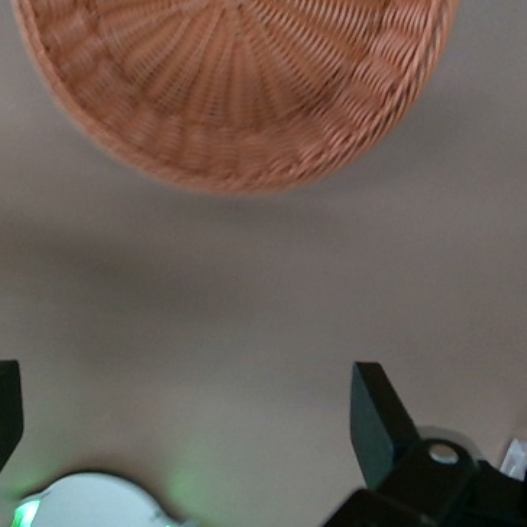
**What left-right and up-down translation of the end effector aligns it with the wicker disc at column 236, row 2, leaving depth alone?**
right 1.7 cm, up 14.5 cm

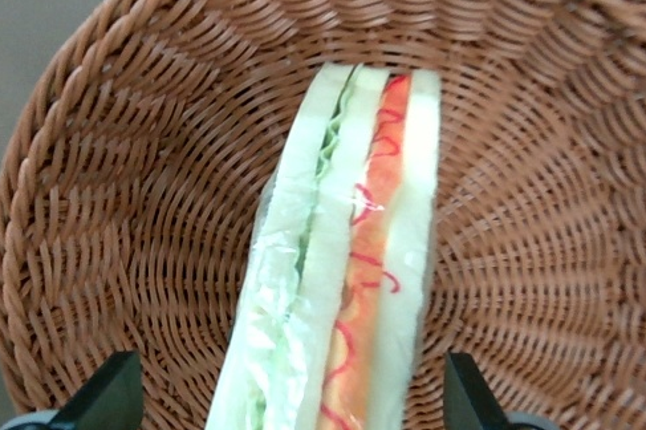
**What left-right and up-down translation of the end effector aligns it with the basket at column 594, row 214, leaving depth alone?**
right 12.4 cm, up 3.4 cm

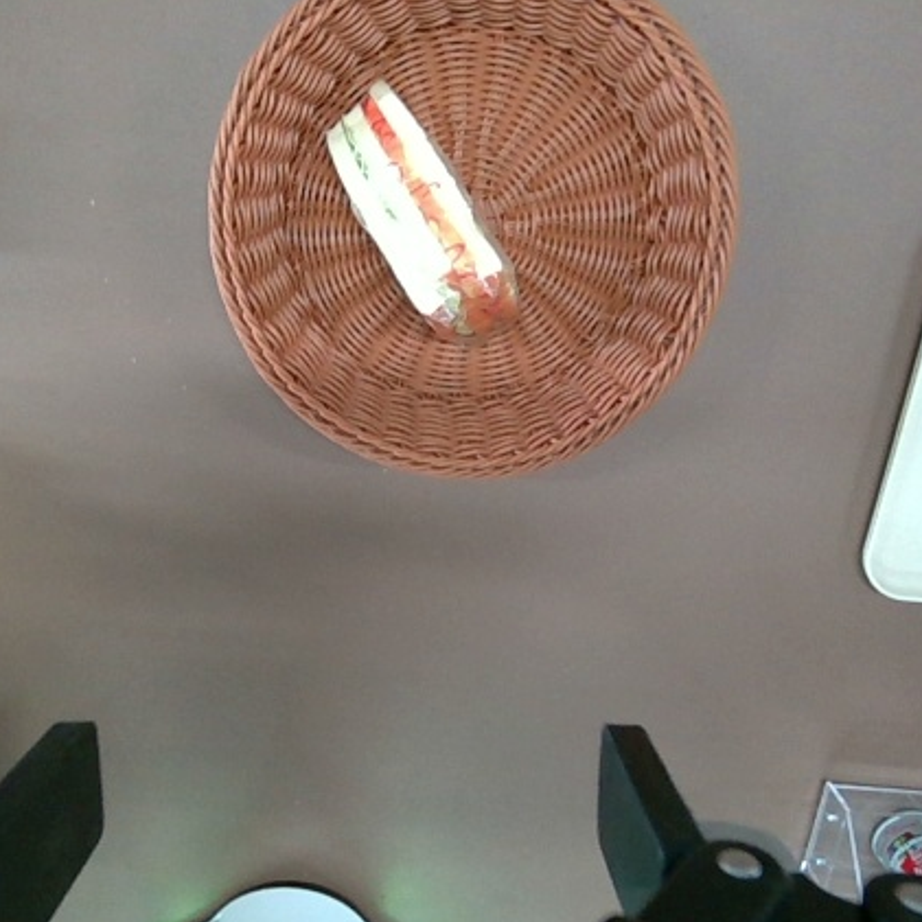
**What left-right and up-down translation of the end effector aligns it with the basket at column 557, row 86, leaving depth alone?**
right 9.3 cm, up 21.3 cm

